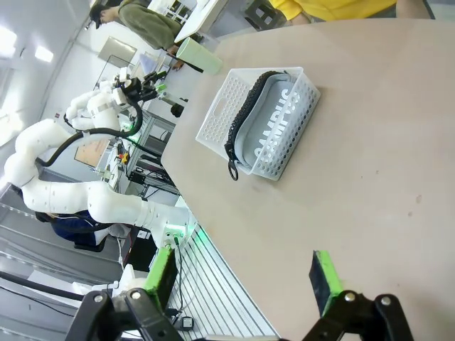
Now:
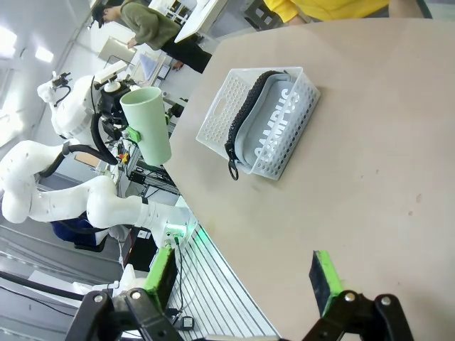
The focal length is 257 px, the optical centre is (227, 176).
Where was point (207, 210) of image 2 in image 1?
[206, 210]
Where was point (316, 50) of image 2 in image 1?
[316, 50]
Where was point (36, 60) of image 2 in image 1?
[36, 59]
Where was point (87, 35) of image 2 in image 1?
[87, 34]
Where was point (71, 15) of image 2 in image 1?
[71, 15]
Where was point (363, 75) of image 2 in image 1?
[363, 76]
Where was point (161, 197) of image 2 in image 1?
[160, 198]
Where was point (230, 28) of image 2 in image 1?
[230, 27]
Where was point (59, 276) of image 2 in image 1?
[58, 276]
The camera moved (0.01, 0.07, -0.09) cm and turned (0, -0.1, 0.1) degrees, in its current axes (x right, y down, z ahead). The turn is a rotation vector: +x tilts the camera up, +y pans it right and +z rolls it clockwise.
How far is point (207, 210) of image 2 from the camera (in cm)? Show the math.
In image 1: (206, 210)
Lens distortion: small
With the camera's turn undone = (206, 210) rotated by (0, 0.1, -0.1) degrees = (207, 210)
Disparity in x = 207 - 207 = 0 px, too small to triangulate
Depth by eye ≈ 65.5 cm
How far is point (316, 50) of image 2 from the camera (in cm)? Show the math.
In image 1: (316, 50)
Lens distortion: too large to triangulate
Depth by eye ≈ 50.6 cm
